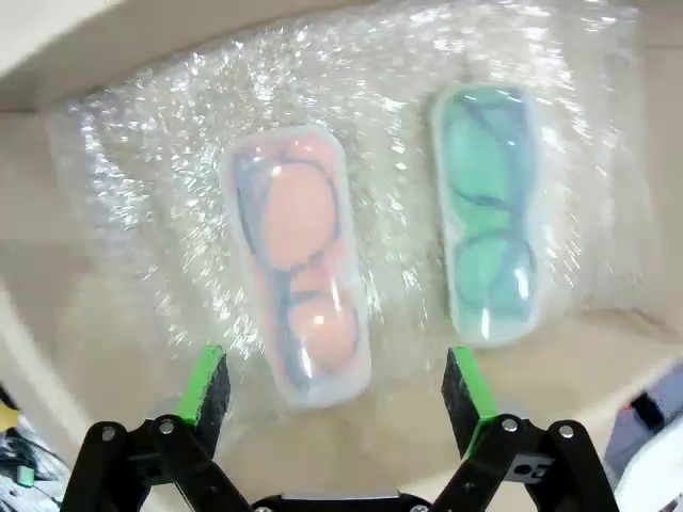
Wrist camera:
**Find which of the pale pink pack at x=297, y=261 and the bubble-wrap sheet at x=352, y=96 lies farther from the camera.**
The pale pink pack

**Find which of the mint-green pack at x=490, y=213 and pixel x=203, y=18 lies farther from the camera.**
The mint-green pack at x=490, y=213

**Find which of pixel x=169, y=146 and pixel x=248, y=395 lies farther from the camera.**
Pixel x=248, y=395

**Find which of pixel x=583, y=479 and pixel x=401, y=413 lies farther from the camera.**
Pixel x=401, y=413

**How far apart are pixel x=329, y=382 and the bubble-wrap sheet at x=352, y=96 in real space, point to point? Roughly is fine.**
Approximately 184 millimetres

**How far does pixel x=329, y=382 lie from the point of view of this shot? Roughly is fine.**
Approximately 258 millimetres

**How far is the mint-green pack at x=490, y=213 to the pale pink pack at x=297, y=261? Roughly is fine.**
Approximately 114 millimetres

